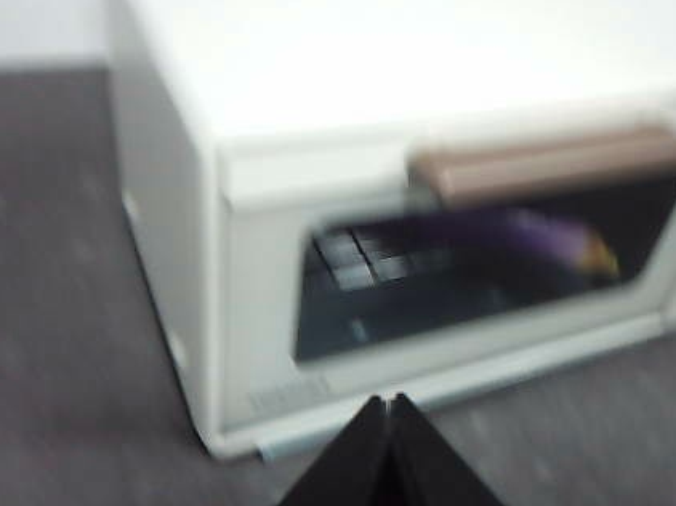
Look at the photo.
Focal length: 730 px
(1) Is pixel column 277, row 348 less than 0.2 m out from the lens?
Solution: No
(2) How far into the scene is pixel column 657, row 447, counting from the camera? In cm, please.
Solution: Pixel column 657, row 447 sits about 43.1 cm away.
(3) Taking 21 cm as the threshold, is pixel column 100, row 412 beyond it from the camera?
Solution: Yes
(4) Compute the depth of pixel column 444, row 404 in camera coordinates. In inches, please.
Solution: Somewhere near 17.2 in.
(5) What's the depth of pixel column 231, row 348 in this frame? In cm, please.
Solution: Approximately 33.1 cm.
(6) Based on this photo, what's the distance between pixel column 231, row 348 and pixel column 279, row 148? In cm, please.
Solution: It comes to 10.7 cm.
